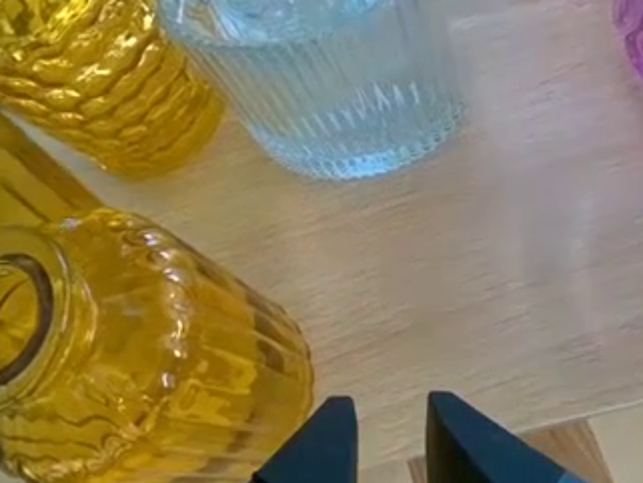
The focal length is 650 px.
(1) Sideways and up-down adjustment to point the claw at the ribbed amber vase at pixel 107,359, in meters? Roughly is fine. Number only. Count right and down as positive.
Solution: [-0.05, -0.01]
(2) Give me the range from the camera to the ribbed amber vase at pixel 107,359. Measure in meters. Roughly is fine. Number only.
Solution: 0.12
